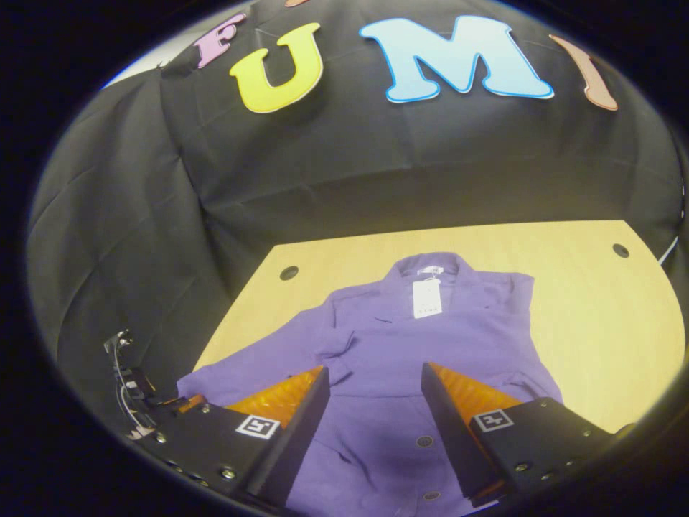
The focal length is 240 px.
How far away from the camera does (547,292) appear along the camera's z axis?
0.920 feet

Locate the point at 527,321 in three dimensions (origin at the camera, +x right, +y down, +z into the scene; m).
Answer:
(0.243, 0.088, 0.234)

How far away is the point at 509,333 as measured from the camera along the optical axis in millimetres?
235

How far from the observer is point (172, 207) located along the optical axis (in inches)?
27.15

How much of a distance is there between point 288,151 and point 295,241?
32.6 centimetres

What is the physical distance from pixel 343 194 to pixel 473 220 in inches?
12.84

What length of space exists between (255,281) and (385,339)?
0.43 metres

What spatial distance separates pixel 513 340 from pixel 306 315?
1.148ft

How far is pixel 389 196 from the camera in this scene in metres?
0.54

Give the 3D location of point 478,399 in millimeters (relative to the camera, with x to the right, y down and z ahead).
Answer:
(62, 73, 78)

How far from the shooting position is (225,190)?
2.232ft

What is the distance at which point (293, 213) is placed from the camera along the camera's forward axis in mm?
671

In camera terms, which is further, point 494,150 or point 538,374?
point 494,150

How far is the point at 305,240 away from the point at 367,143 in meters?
0.39

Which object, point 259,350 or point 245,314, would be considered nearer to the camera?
point 259,350

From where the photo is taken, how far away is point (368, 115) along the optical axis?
41.2cm

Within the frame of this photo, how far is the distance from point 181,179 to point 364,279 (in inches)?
29.48

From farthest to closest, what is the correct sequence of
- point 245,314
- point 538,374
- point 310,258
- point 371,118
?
point 310,258
point 245,314
point 371,118
point 538,374

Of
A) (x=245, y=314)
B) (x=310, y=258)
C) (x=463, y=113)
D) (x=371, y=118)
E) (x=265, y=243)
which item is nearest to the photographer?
(x=463, y=113)

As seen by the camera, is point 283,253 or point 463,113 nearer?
point 463,113

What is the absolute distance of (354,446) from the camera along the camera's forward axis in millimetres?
178

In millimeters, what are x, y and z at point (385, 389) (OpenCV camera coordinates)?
(47, 180, 244)

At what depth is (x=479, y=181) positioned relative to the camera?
1.413 feet
